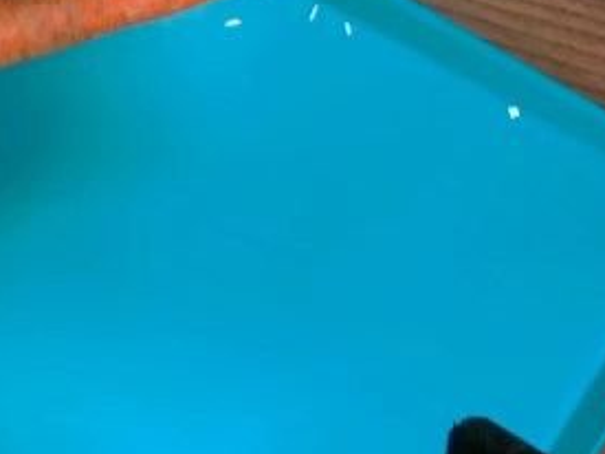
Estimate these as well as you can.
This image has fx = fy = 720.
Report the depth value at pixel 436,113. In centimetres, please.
33.8 centimetres
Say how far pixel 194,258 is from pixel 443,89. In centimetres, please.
13.5 centimetres
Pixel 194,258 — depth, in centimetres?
31.6 centimetres
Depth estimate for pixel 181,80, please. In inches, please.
11.3 inches
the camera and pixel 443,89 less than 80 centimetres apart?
yes
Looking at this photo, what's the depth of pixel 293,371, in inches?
14.1 inches
